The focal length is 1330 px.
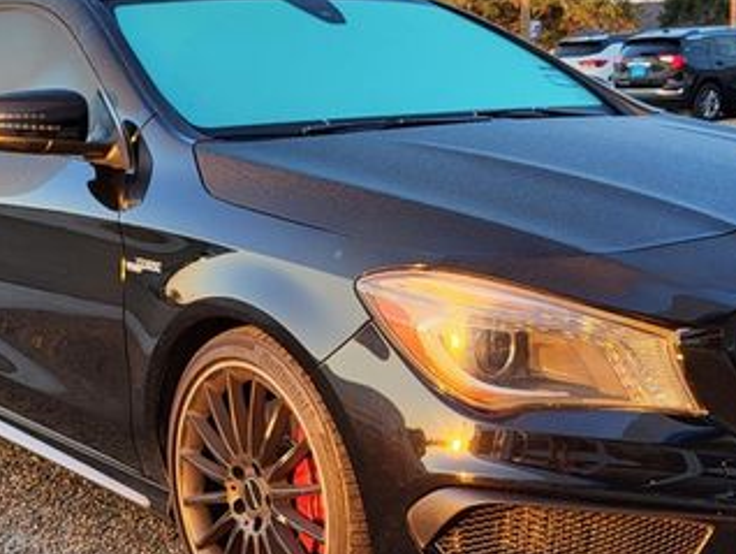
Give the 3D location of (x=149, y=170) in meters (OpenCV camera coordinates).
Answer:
(-0.53, -0.26, 3.27)

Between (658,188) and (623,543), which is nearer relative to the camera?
(623,543)

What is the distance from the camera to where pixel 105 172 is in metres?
3.39

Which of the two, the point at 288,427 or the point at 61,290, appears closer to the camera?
the point at 288,427

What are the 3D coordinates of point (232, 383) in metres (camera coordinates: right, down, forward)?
(-0.30, 0.24, 2.99)

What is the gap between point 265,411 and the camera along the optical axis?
2.92 meters

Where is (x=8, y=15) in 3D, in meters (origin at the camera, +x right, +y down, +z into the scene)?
(-1.10, -0.80, 4.15)

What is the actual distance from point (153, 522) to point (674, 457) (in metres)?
1.96

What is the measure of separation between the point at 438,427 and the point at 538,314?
284mm

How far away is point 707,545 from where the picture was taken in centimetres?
243

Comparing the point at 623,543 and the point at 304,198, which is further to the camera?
the point at 304,198

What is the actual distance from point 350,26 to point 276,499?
1703 millimetres

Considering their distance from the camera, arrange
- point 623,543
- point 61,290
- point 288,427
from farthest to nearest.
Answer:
point 61,290, point 288,427, point 623,543

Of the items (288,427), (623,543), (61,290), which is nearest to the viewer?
(623,543)

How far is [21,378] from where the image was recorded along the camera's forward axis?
149 inches

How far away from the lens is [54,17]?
12.7 feet

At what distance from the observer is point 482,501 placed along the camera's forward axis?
2.46m

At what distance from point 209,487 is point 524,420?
3.27 feet

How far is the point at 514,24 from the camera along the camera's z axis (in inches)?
2548

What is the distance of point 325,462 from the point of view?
2709 mm

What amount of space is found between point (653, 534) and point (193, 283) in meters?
1.19

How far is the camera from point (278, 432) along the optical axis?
9.49ft

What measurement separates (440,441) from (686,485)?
0.46m
